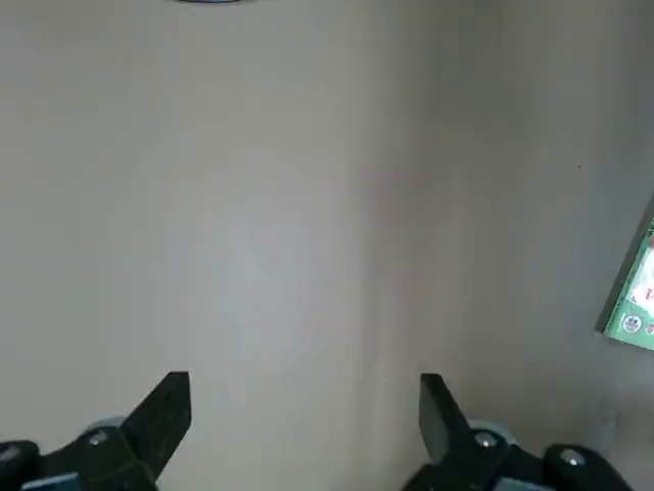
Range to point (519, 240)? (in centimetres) 56.8
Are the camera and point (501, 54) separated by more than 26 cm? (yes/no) Yes.
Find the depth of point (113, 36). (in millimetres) 528
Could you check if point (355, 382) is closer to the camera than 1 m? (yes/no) Yes.
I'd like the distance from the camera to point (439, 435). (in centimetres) 11.3
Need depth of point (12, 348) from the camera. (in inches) 23.9
